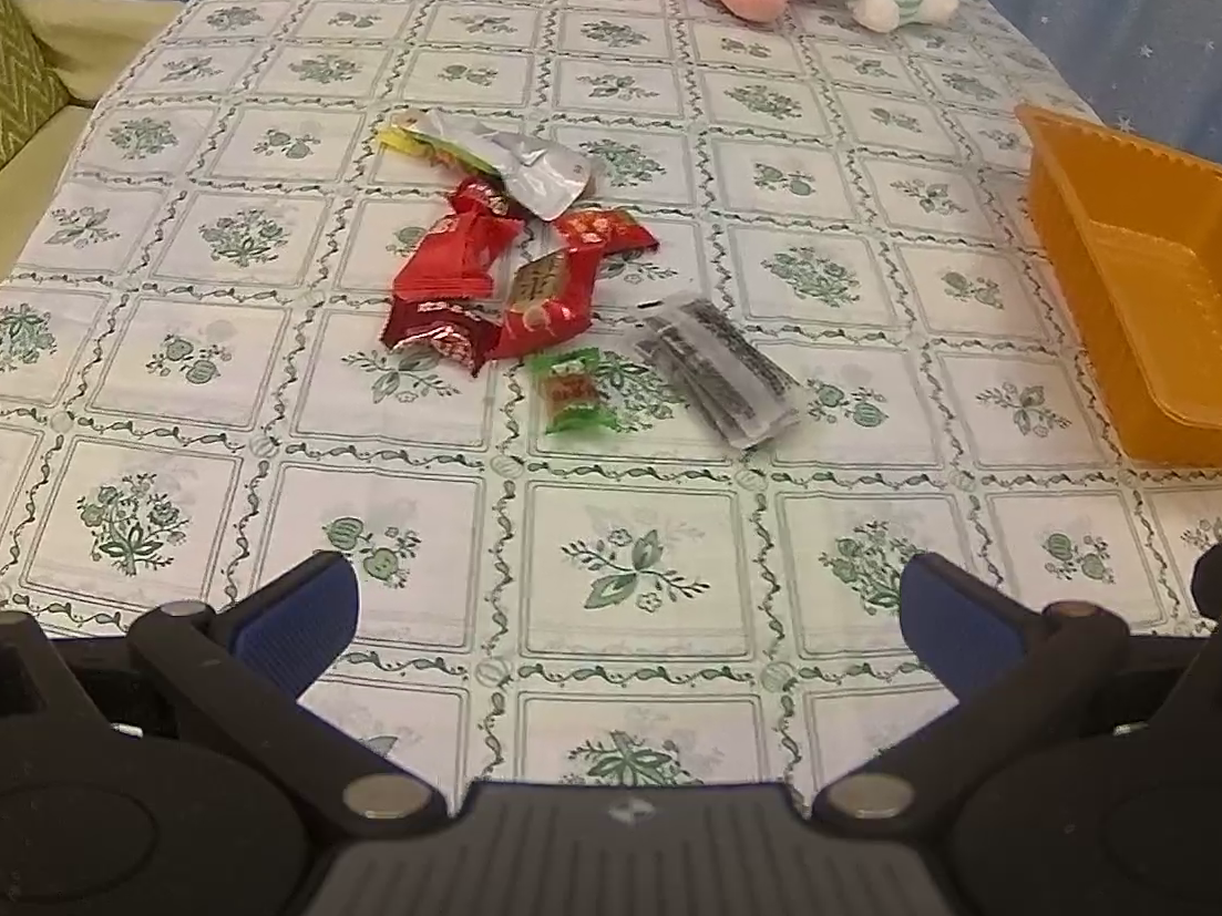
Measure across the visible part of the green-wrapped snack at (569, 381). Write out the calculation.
True size ≈ 3.5 cm
Endpoints: (562, 353), (583, 429)
Size in the image = √((583 − 562)² + (429 − 353)²) = 79 px
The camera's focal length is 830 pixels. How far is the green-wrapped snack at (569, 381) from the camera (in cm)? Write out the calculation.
Distance = focal length × true size / size in the image = 830 × 3.5 / 79 = 36.8 cm
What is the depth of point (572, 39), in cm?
59.7
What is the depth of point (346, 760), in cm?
6.5
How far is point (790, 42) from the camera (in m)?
0.643
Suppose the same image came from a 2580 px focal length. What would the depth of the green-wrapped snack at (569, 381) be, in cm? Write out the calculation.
Distance = focal length × true size / size in the image = 2580 × 3.5 / 79 = 114.3 cm
